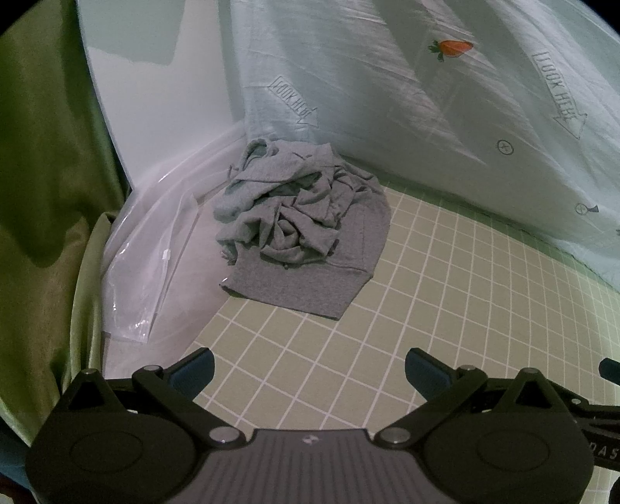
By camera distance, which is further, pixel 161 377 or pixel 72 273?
pixel 72 273

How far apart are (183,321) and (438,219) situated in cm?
45.8

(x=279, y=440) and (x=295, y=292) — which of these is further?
(x=295, y=292)

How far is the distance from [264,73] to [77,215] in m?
0.446

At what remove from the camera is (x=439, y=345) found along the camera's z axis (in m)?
0.322

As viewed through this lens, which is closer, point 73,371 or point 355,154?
point 73,371

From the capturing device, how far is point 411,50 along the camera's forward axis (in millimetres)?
325

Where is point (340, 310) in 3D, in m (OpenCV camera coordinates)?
(0.043, 0.044, 0.357)

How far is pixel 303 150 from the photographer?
487 mm

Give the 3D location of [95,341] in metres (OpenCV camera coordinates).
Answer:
(-0.275, 0.086, 0.294)

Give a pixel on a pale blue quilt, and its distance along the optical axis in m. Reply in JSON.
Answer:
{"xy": [446, 97], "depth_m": 0.355}

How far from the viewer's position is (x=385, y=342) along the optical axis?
327 millimetres

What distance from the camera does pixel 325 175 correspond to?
0.433 meters

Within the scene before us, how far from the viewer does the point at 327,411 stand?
27.5 cm

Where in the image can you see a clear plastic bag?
(143,283)

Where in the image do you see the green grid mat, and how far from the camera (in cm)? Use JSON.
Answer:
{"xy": [426, 302], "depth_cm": 36.5}

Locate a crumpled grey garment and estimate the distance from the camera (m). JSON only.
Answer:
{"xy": [306, 229], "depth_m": 0.388}

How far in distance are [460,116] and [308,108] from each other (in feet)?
0.972

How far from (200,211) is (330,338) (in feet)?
1.122

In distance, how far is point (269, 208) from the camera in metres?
0.401

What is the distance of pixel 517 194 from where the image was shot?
0.411m
